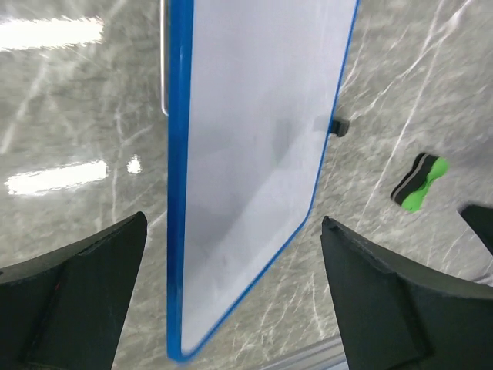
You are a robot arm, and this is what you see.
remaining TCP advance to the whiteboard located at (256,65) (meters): 0.057
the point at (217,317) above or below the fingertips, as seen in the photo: below
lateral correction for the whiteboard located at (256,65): right
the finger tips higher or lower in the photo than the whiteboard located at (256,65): lower
